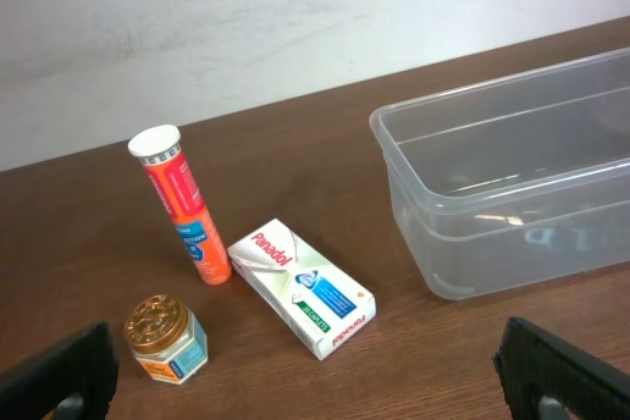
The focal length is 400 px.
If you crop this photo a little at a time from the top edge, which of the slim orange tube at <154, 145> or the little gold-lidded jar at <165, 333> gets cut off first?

the slim orange tube

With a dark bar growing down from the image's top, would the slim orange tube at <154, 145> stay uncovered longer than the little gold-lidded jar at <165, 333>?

no

